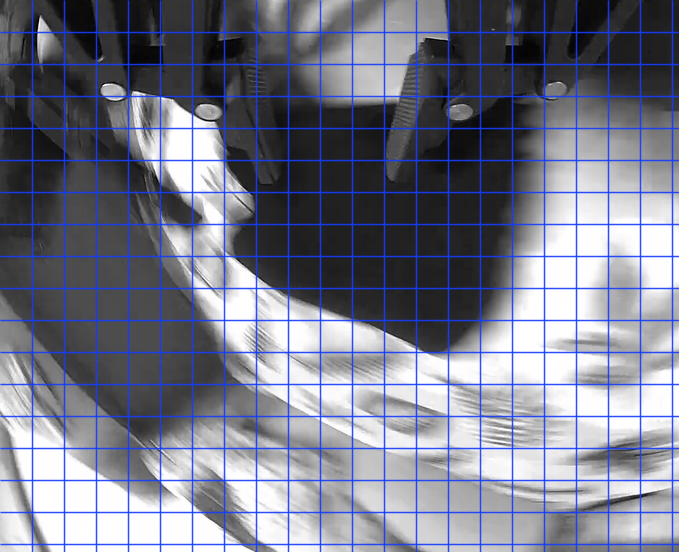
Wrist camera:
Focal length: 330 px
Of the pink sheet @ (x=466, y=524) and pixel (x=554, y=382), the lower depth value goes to pixel (x=554, y=382).
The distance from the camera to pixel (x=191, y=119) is 291 mm.
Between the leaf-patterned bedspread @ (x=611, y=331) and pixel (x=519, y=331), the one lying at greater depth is pixel (x=519, y=331).
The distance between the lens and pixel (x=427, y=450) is 477 mm.
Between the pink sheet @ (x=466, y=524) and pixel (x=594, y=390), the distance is 445 mm.
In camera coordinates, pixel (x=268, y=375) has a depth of 651 mm.
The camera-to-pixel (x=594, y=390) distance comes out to 206 mm.
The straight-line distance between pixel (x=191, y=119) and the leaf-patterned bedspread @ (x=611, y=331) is 421 mm.
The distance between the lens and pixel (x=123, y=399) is 636 mm.
